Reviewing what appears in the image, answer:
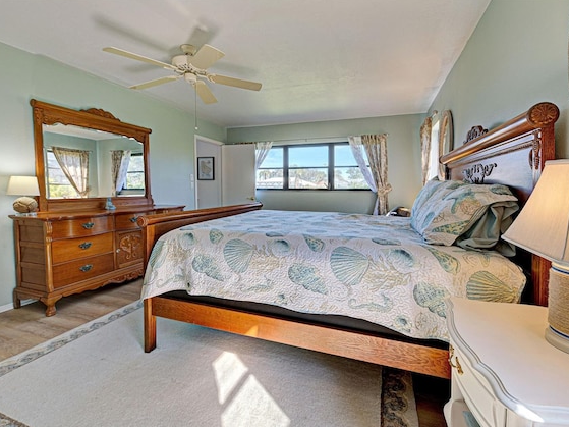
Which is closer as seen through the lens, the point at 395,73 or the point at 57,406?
the point at 57,406

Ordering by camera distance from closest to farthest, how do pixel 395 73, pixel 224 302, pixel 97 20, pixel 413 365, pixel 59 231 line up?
pixel 413 365
pixel 224 302
pixel 97 20
pixel 59 231
pixel 395 73

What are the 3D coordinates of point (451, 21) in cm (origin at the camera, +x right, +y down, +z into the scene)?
(131, -150, 221)

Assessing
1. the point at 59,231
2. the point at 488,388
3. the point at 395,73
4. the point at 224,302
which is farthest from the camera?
the point at 395,73

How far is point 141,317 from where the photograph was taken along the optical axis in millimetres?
2470

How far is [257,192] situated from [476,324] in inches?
200

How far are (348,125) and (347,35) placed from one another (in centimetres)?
283

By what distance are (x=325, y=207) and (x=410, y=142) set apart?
185 cm

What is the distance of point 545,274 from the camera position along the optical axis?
1197mm

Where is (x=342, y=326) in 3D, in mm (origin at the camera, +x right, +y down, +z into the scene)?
(318, 620, 1544)

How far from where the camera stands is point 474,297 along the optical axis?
1298 mm

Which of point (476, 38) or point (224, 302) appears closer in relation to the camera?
point (224, 302)

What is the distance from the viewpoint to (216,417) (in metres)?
1.39

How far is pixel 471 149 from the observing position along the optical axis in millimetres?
2094

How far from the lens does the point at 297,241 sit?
166 cm

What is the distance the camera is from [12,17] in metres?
2.15

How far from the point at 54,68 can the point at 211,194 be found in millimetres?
3128

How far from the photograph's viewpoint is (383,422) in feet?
4.50

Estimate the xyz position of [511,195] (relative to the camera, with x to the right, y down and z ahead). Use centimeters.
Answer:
(114, -9, 141)

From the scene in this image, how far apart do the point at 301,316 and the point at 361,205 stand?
12.6 ft

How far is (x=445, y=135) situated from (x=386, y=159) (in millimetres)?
1712

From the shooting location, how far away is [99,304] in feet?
9.09

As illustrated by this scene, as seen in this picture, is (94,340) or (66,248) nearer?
(94,340)
